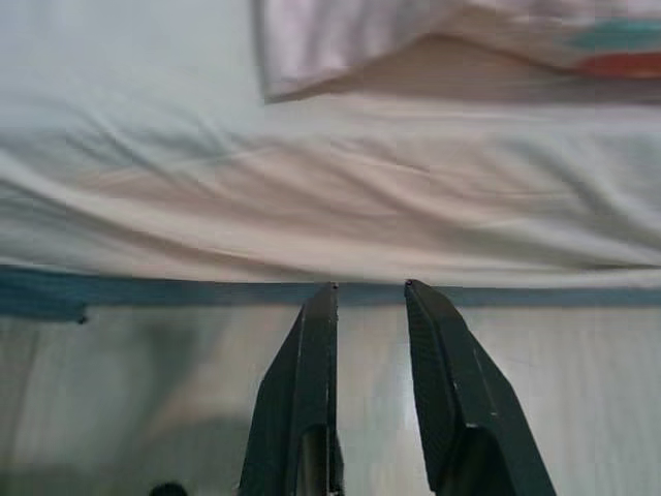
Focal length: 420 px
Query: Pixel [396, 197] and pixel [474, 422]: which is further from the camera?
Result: pixel [396, 197]
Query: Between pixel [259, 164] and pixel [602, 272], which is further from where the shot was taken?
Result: pixel [602, 272]
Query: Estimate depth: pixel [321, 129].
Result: 249 millimeters
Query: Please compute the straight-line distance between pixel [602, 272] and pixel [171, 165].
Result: 355 millimeters
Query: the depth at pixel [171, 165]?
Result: 273 millimeters
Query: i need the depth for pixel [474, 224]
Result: 295 millimeters
